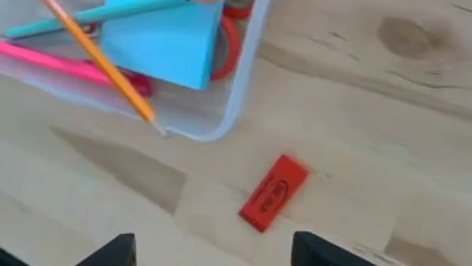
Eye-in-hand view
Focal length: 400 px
If this photo were mirrored left-to-right, would the blue square notepad located at (158, 42) then appear to the right of the pink pen located at (79, 68)? Answer in JSON.
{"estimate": "no"}

Which side of the gripper, right or left, faces toward the pink pen located at (79, 68) in the camera image? Answer in JSON.
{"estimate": "left"}

Which half of a non-mirrored copy of this photo contains the blue square notepad located at (158, 42), right or left? Answer in JSON.
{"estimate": "left"}

